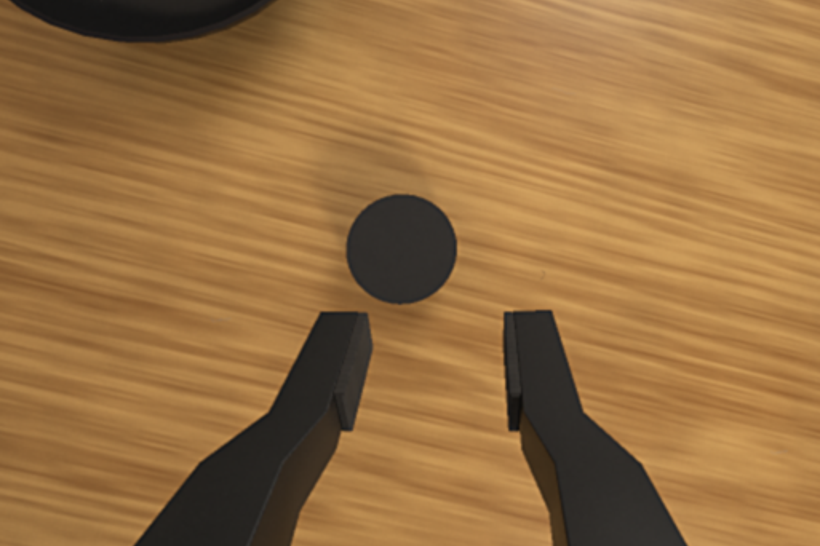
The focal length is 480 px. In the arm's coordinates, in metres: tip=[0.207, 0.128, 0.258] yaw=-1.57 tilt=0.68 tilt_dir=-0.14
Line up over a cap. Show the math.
Cap: at (402, 249)
Going straight down, the gripper lands at: (429, 302)
Error right in the picture: about -0.014 m
Error up in the picture: about 0.028 m
Picture right, in the arm's axes = (cos(yaw), sin(yaw)) = (cos(-1.57), sin(-1.57)) = (0.001, -1.000)
Picture up, in the arm's axes = (-sin(yaw), cos(yaw)) = (1.000, 0.001)
Move = error right * picture right + error up * picture up = -0.014 * (0.001, -1.000) + 0.028 * (1.000, 0.001) = (0.028, 0.014) m
Target = tip + move = (0.207, 0.128) + (0.028, 0.014) = (0.235, 0.142) m
Length of the move = sqrt(0.028^2 + 0.014^2) = 0.031 m
Lined up before moving (within 0.02 m)? 0.031 >= 0.02, so no
